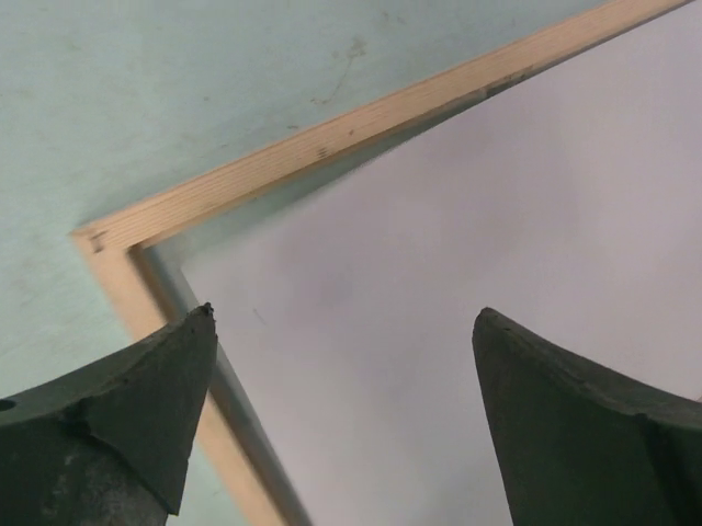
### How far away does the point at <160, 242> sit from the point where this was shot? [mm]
About 216 mm

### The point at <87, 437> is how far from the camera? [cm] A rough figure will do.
About 7 cm

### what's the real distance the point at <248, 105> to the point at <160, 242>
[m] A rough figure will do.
About 0.08 m

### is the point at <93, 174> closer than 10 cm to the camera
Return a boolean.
False

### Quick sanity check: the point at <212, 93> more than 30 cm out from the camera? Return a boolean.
False

